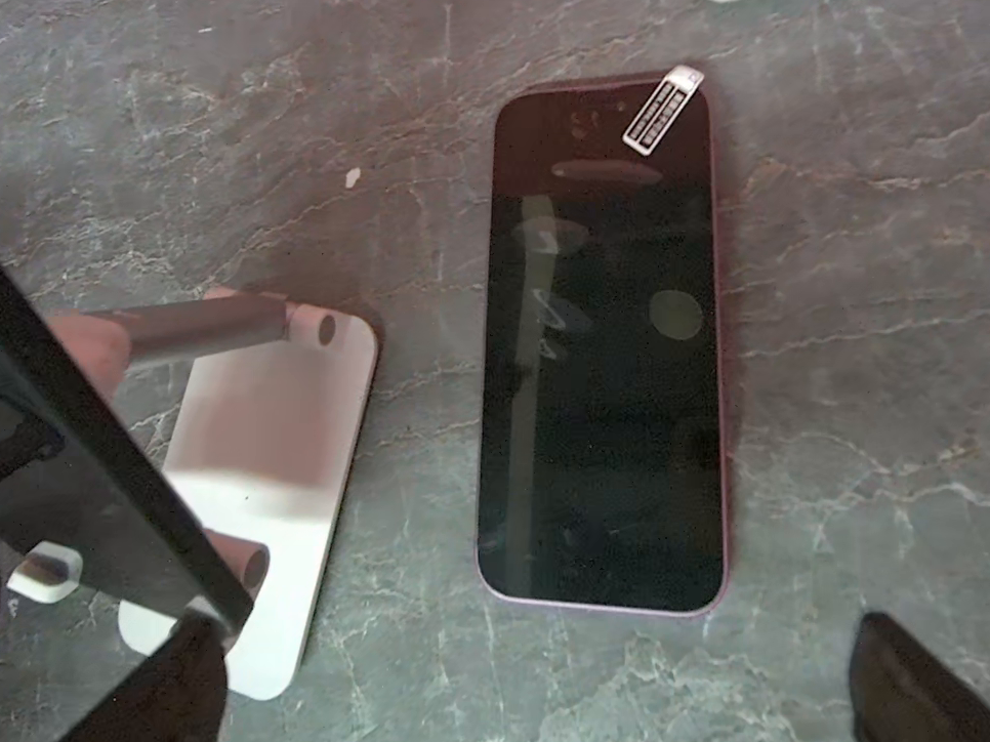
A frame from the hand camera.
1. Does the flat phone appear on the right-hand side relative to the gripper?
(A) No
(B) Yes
B
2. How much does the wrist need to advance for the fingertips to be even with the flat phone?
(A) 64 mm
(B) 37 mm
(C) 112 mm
C
